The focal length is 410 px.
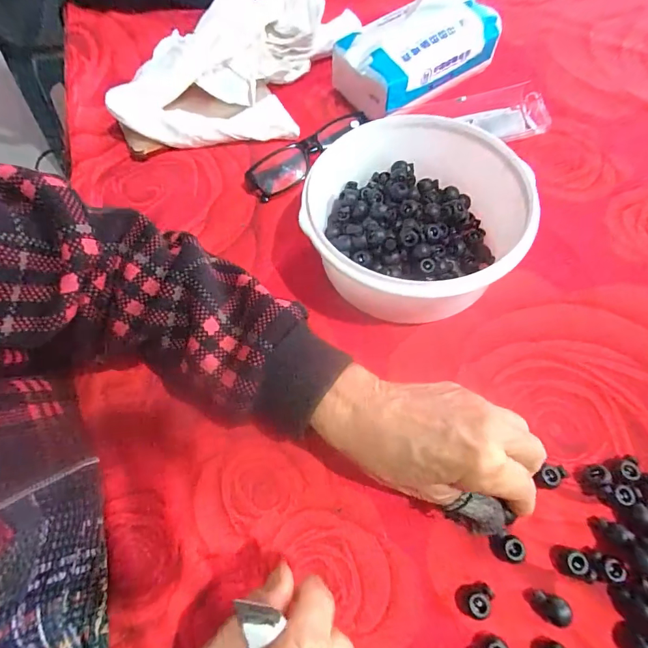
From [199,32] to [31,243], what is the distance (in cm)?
35.3

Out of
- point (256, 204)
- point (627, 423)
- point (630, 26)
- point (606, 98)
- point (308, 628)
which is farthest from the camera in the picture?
point (630, 26)

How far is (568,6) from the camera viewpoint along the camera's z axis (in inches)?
20.41

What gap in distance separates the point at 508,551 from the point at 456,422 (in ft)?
0.326

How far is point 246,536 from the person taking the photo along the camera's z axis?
27.0cm

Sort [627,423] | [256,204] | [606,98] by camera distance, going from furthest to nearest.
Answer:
[606,98], [256,204], [627,423]

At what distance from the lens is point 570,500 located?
0.891ft

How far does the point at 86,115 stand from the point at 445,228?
41.4cm

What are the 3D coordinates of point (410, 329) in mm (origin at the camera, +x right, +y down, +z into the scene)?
(69, 5, 332)

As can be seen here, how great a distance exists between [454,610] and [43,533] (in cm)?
23.0

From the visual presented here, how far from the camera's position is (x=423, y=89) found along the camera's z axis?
428 mm

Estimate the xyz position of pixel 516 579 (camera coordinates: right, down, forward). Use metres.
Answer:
(0.117, 0.155, 0.254)

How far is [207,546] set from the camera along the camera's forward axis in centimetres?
26.5

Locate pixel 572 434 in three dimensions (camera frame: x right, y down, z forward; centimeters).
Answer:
(17.3, 7.6, 28.9)

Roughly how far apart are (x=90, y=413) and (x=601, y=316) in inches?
15.77

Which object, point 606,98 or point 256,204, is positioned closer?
point 256,204

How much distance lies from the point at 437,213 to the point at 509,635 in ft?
0.951

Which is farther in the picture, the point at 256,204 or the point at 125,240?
the point at 256,204

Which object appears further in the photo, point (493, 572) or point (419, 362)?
point (419, 362)

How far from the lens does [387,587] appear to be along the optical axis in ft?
0.844

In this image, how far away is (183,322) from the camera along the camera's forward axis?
24.7cm

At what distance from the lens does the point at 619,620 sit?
243mm

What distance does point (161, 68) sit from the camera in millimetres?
437
